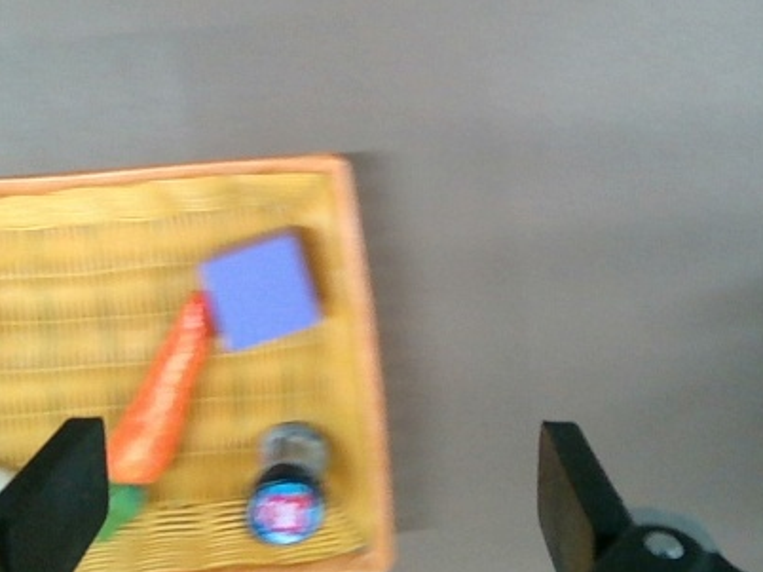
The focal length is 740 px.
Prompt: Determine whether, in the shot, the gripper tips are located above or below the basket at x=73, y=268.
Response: below

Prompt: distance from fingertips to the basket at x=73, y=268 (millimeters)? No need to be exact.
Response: 413

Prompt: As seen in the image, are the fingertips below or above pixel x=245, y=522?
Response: above

